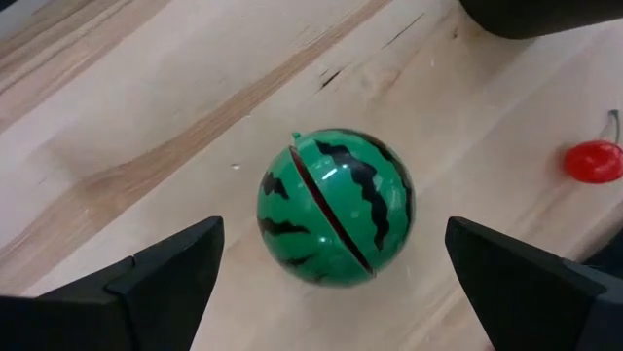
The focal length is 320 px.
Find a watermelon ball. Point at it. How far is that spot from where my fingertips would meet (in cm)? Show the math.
Where the fingertips would meet: at (342, 233), depth ≈ 11.0 cm
Watermelon ball: at (336, 205), depth ≈ 10.1 cm
Ahead = object depth − fingertip depth = 10.1 − 11.0 = -0.9 cm
Right of the fingertips ≈ -0.3 cm
Down from the fingertips ≈ -1.0 cm
Distance = √(ahead² + right² + down²) = √((-0.9)² + (-0.3)² + (-1.0)²) = 1.4 cm
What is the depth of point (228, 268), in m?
0.153
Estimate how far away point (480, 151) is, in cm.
17.6
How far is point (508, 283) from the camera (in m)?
0.079
